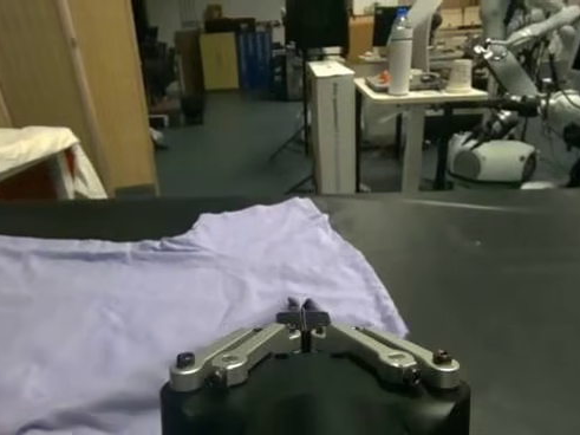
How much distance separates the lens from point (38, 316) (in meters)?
0.34

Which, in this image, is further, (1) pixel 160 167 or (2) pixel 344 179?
(1) pixel 160 167

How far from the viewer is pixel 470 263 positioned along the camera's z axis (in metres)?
0.38

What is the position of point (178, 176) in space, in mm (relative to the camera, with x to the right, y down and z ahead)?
(-898, -328, 3127)

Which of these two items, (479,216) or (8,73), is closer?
(479,216)

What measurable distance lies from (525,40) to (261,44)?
6.11m

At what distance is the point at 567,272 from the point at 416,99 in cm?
93.6

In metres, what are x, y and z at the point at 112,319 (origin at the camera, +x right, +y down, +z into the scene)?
(-0.153, 0.088, 0.329)

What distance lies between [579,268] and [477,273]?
9.5 centimetres

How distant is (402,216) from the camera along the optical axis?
1.570 feet

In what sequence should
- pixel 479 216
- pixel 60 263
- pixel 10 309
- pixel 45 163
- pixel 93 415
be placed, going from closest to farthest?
pixel 93 415 < pixel 10 309 < pixel 60 263 < pixel 479 216 < pixel 45 163

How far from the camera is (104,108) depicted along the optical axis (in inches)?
85.35

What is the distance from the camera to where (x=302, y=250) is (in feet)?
1.37

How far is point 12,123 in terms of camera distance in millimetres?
2119

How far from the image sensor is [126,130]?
2401 mm

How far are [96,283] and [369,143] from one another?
329.6 centimetres

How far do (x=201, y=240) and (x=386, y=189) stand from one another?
234.4 cm

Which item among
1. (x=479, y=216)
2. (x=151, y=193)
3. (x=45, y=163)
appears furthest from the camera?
(x=151, y=193)

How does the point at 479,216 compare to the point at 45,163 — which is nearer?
the point at 479,216

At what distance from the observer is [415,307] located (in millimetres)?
326

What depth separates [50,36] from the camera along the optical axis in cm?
188.9

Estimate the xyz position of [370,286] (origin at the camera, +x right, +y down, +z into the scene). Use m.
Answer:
(0.072, 0.062, 0.351)

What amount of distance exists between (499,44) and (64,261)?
8.477ft
